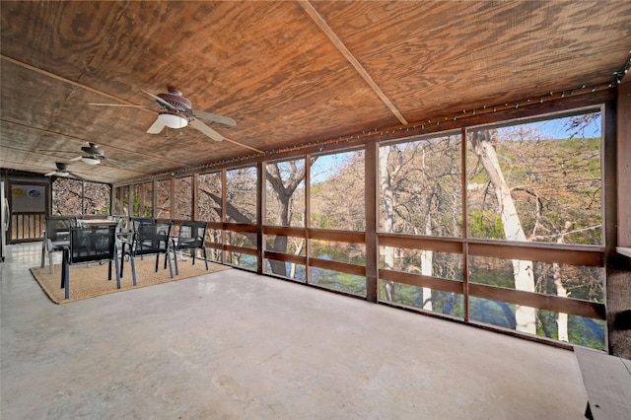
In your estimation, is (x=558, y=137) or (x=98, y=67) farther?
(x=558, y=137)

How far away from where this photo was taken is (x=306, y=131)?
11.7ft

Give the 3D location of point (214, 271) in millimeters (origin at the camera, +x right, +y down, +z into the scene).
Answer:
(-2045, 1247, 4941)

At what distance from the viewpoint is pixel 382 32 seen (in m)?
1.59

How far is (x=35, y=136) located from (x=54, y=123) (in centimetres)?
123

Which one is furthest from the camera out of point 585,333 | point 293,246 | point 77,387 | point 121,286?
point 293,246

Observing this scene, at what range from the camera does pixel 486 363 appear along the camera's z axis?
2.03 metres

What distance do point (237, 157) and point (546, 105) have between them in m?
4.90

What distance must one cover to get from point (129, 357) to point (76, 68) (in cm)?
247

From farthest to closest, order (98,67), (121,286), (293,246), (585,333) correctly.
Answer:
(293,246)
(585,333)
(121,286)
(98,67)

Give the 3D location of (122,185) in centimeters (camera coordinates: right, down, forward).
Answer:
(-768, -96, 973)

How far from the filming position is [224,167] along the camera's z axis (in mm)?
5637

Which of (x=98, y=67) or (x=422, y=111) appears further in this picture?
(x=422, y=111)

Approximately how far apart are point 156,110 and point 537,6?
2.97 meters

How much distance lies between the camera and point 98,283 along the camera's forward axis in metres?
3.93

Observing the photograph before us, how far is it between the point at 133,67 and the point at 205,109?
0.83 meters

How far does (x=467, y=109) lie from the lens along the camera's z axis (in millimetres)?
2725

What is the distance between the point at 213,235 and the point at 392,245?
8358mm

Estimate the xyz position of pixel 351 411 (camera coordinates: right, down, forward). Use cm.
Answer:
(22, 123, 149)

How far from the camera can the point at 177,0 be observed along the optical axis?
1391 mm

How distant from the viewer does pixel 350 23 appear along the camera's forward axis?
1523mm

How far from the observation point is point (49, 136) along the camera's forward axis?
13.5ft
